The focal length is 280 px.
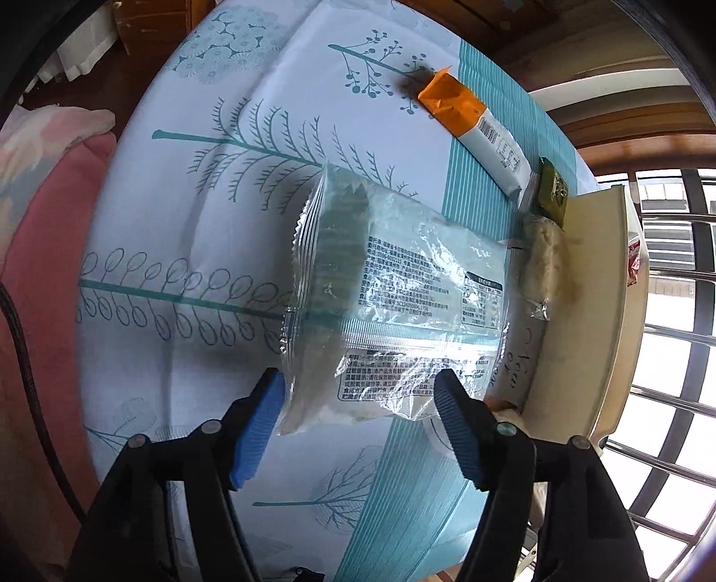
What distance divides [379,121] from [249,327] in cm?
14.3

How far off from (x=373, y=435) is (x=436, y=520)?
0.544ft

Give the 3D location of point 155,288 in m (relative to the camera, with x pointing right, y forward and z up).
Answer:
(-0.099, 0.110, 0.008)

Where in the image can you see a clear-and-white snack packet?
(394, 309)

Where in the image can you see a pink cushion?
[40,250]

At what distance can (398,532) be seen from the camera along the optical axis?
19.6 cm

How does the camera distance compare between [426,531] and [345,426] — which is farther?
[426,531]

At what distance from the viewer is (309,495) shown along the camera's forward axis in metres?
0.15

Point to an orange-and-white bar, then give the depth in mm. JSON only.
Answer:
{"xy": [474, 121], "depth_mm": 150}

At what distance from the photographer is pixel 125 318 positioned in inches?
4.09

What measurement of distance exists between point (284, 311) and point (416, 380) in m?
0.08

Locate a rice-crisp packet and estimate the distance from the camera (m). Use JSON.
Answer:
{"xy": [543, 259], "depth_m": 0.185}

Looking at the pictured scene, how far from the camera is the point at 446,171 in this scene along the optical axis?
16.7 cm

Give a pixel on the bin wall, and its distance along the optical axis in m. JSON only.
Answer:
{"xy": [581, 304], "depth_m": 0.192}

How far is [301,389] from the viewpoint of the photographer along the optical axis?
11.4cm

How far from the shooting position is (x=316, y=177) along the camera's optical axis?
0.14 meters

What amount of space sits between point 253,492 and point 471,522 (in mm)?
289

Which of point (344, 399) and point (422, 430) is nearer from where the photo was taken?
point (344, 399)

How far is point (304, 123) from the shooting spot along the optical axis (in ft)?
0.42

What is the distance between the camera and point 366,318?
0.395 feet

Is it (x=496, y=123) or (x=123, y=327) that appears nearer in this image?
(x=123, y=327)

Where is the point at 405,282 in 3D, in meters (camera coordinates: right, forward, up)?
(0.023, 0.128, 0.010)
